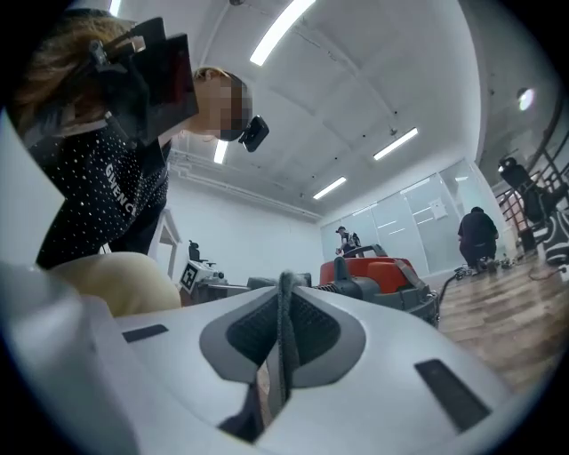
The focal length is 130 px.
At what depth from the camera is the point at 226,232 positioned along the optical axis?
3.858 meters

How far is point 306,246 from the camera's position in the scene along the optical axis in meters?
5.223

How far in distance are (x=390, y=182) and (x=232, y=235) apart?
5.192 metres

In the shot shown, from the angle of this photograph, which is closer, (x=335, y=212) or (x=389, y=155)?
(x=389, y=155)

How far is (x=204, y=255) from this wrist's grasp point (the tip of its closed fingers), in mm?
3996

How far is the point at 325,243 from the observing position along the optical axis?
5.398 metres

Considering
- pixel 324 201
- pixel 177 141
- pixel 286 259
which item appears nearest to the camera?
pixel 177 141

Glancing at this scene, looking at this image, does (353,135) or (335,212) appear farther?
(335,212)

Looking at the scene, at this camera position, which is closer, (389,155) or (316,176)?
(389,155)

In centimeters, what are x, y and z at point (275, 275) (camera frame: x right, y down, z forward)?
(-35.2, 165.7, 420.2)

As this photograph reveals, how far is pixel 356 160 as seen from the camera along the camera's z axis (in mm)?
3906

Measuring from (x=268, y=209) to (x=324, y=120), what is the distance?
3.363 metres

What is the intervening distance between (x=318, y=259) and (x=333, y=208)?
7.270 feet

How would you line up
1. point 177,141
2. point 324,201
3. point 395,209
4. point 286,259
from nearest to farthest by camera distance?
point 177,141 < point 395,209 < point 286,259 < point 324,201

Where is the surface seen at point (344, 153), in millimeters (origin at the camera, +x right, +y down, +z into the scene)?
(1865, -2294, 3788)

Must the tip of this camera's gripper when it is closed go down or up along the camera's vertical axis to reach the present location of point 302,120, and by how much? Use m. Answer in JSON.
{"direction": "up", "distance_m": 2.723}

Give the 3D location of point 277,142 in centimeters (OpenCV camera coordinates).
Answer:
(-23.6, -239.5, 353.2)

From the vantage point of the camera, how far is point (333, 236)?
5.112m

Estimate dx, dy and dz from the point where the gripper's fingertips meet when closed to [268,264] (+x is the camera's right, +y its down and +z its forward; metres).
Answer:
(-0.571, 1.216, 4.104)

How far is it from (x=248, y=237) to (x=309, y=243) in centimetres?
249.0

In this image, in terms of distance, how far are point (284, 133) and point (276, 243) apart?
3.444 m

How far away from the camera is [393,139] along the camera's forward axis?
2.959 meters

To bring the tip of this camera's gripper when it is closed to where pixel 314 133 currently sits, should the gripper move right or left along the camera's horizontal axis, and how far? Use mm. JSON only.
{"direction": "right", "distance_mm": 787}

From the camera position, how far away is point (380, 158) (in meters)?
3.618

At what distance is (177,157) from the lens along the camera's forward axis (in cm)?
290.4

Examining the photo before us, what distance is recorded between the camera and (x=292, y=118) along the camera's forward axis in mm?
2858

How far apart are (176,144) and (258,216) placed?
333.5cm
